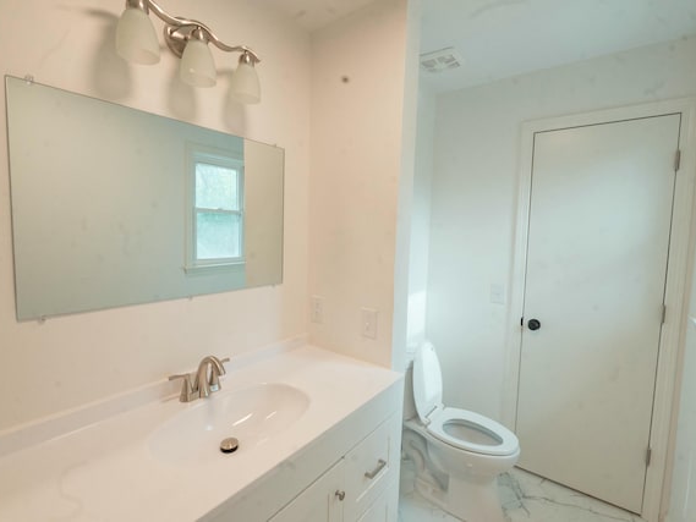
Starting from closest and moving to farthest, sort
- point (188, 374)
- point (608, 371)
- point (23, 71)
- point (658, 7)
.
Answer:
point (23, 71) < point (188, 374) < point (658, 7) < point (608, 371)

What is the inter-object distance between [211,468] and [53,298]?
1.97 feet

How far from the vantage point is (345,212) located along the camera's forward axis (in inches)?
58.0

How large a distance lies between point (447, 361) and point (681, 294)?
126 cm

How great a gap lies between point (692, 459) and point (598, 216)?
1.12 m

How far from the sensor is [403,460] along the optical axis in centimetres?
202

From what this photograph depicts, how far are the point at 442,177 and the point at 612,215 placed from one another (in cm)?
95

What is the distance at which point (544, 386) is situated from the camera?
203 centimetres

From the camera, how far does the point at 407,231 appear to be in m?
1.43

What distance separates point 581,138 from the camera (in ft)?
6.17

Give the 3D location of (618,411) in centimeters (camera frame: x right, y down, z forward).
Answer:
(144, 80, 185)

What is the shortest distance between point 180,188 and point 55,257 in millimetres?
404

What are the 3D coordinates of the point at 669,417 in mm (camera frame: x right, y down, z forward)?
(1583, 773, 1720)

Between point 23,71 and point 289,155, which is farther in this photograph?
point 289,155

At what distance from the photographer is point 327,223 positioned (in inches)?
60.5

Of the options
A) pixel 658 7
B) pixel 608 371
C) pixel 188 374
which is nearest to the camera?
pixel 188 374

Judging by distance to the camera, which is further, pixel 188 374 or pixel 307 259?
pixel 307 259

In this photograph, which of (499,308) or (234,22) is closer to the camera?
(234,22)

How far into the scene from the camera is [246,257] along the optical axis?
134 centimetres

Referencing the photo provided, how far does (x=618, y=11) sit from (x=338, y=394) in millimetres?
1948

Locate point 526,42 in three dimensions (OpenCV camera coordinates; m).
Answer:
(0.88, -1.08, 1.69)

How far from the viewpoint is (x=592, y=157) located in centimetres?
186

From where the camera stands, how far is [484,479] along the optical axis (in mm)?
1709
